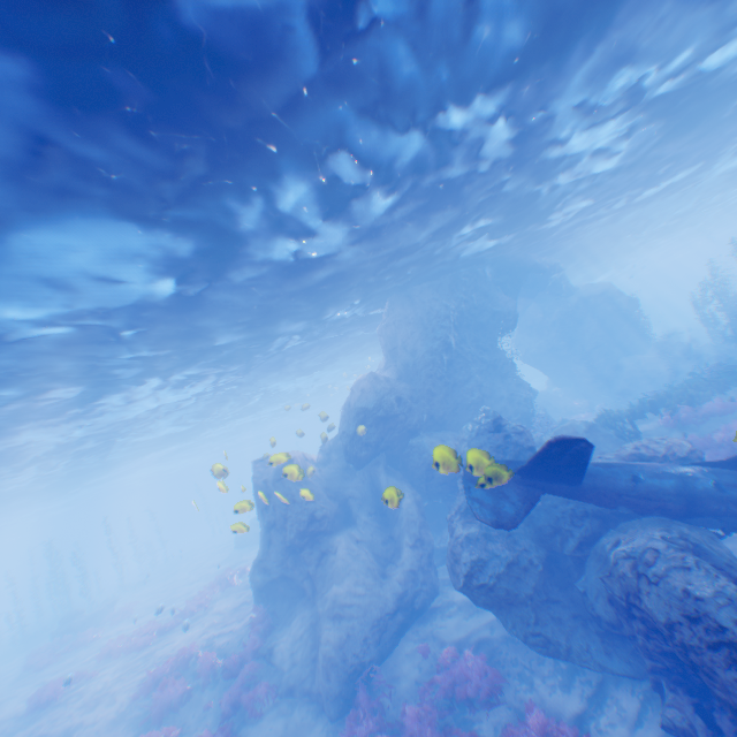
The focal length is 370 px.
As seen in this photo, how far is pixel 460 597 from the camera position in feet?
45.6

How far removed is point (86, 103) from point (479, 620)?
653 inches

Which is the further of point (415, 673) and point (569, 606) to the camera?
point (415, 673)

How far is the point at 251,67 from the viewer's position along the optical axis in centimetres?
645

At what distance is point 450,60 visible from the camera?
793cm

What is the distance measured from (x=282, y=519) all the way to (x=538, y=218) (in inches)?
754

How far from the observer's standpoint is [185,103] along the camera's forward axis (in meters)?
6.59

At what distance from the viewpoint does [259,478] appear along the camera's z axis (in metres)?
16.4

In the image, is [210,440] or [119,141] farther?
[210,440]

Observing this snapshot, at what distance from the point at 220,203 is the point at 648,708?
15367mm

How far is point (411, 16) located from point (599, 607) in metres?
13.5

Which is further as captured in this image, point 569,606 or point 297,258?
point 297,258

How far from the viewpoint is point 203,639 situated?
17266mm

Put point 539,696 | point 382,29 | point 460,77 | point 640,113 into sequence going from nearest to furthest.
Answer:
point 382,29 → point 460,77 → point 539,696 → point 640,113

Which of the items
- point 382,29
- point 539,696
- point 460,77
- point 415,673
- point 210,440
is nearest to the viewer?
point 382,29

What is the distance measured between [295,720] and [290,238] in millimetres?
15460

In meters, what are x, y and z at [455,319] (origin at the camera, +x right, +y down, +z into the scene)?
(5.07, -2.85, 21.47)

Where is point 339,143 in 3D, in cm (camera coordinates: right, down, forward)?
(-71, -545, 891)

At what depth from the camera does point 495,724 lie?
31.4 ft

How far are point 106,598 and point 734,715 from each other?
4735 centimetres

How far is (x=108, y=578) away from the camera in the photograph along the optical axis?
56.0 meters

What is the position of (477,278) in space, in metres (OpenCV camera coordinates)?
(6.95, -5.77, 23.53)

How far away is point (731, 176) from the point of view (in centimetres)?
2666
